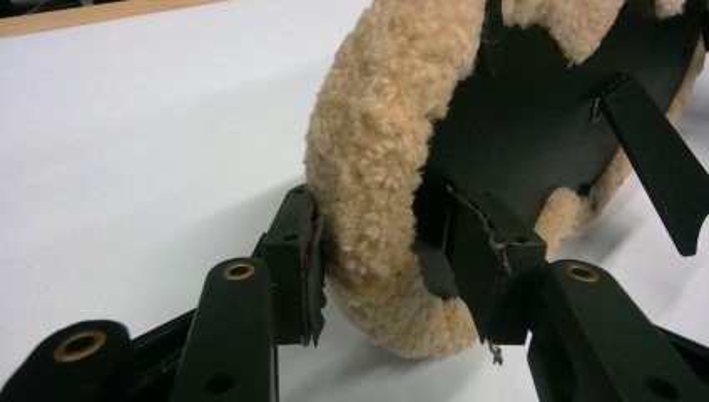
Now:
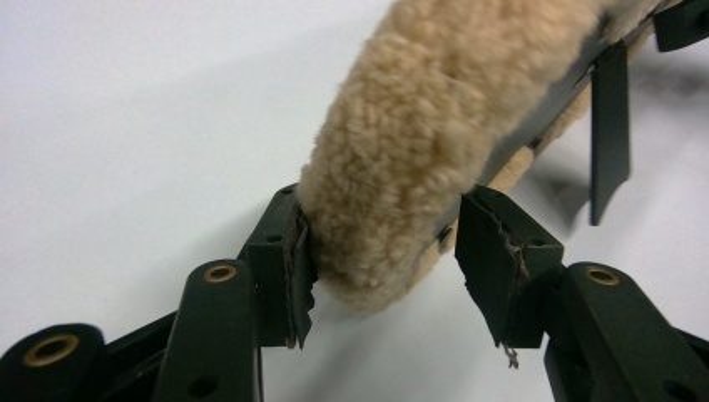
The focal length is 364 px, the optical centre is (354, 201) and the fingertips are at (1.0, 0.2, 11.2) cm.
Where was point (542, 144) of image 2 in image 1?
[600, 195]
